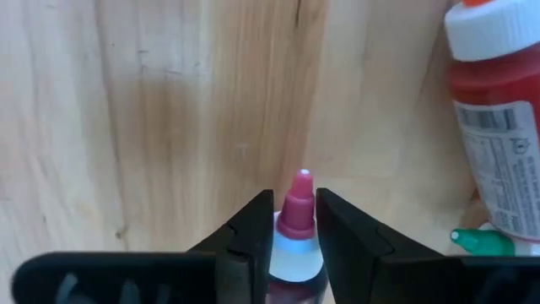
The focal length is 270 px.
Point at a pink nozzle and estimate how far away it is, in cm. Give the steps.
Location: (295, 219)
Edges: (295, 176), (295, 239)
Size in the image = 239 - 176 = 63 px
Real size ≈ 2.3 cm
Distance from the camera = focal length · real size / size in the image = 270 · 2.3 / 63 = 9.9 cm
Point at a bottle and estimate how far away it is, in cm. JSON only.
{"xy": [492, 26], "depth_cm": 7.7}
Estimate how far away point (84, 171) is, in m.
0.109
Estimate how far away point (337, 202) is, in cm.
9.0
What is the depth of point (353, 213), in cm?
8.0
